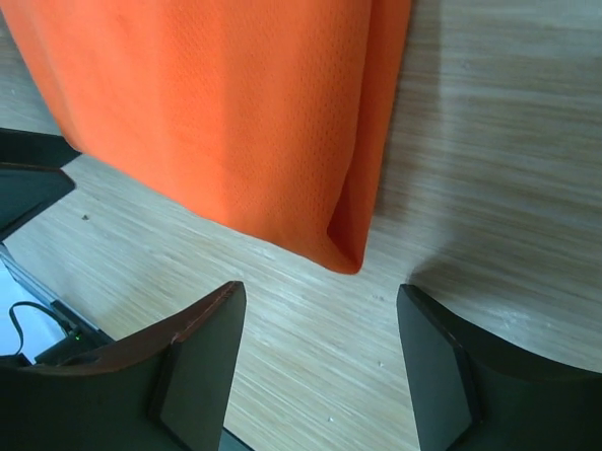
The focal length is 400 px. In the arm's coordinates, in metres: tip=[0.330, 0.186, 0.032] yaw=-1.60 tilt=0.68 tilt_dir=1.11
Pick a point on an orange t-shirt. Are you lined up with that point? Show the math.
Orange t-shirt: at (245, 108)
Going straight down, the gripper lands at: (350, 263)
Error right in the image ≈ -0.021 m
Error up in the image ≈ 0.065 m
Image right, in the arm's axes = (cos(yaw), sin(yaw)) = (cos(-1.60), sin(-1.60)) = (-0.029, -1.000)
Image up, in the arm's axes = (-sin(yaw), cos(yaw)) = (1.000, -0.029)
Move = error right * image right + error up * image up = -0.021 * (-0.029, -1.000) + 0.065 * (1.000, -0.029) = (0.066, 0.019) m
Goal = tip + move = (0.330, 0.186) + (0.066, 0.019) = (0.396, 0.205) m
Length of the move = sqrt(0.066^2 + 0.019^2) = 0.069 m
Lined up (within 0.02 m)? 0.069 >= 0.02, so no
